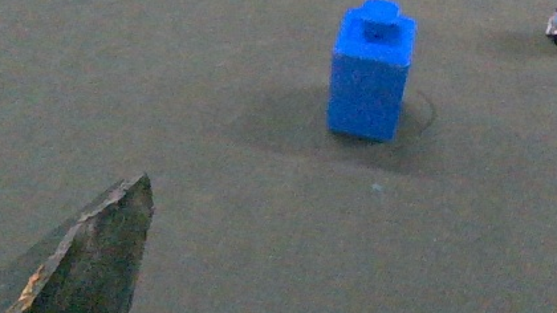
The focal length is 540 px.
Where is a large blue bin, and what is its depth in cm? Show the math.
Location: (374, 44)
Endpoints: (331, 60), (407, 75)
Apparent span = sqrt((407 - 331)^2 + (75 - 60)^2) = 77 px
Real span: about 4.6 cm
Depth = focal length * real span / apparent span = 540 * 4.6 / 77 = 32.3 cm
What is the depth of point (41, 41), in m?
0.419
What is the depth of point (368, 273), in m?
0.294
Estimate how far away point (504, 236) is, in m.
0.315
